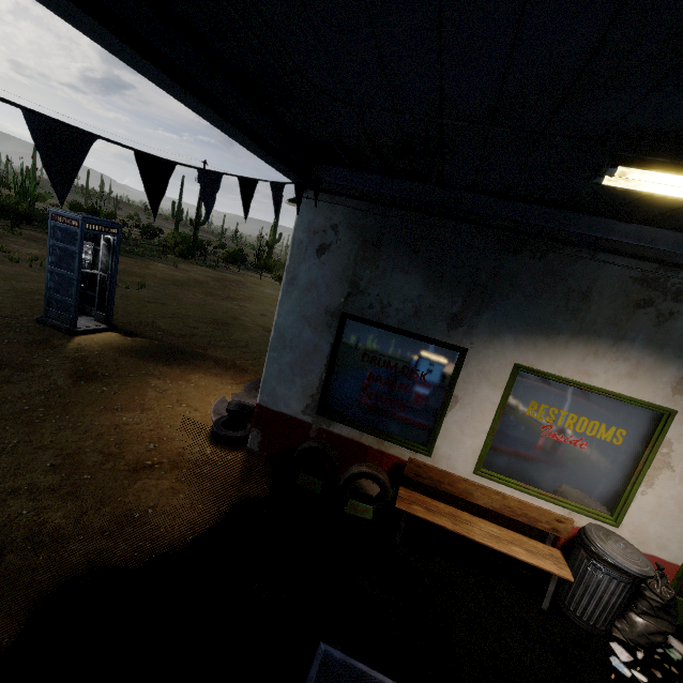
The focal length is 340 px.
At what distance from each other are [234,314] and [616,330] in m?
13.2

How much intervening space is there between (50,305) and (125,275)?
9256 millimetres

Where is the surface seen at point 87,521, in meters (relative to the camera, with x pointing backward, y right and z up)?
(-3.57, -2.65, -1.88)

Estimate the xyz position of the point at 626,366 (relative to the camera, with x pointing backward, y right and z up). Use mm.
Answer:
(-3905, 3255, -284)

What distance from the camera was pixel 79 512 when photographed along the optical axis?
365 centimetres

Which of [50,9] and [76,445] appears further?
[76,445]

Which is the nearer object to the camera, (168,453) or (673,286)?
(673,286)

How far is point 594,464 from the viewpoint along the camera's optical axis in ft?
13.8

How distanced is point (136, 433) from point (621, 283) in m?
6.62

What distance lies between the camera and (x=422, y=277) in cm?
440

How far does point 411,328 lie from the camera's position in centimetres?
453

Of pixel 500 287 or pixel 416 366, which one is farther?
pixel 416 366

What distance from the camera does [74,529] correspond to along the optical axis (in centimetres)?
346

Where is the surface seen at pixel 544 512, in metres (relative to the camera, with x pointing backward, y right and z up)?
(-4.24, 2.51, -2.11)

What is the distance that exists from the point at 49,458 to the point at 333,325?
3896 millimetres

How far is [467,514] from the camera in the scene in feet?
14.7

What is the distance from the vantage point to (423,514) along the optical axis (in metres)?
4.26

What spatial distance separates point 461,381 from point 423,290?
1.28 m

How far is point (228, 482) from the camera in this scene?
15.4 ft

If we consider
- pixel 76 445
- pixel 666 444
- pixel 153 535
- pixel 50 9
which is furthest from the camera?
pixel 76 445

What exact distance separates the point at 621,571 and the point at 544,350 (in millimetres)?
2393

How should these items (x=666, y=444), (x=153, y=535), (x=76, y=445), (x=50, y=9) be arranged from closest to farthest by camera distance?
(x=50, y=9)
(x=153, y=535)
(x=666, y=444)
(x=76, y=445)

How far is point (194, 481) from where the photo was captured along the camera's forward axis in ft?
14.9
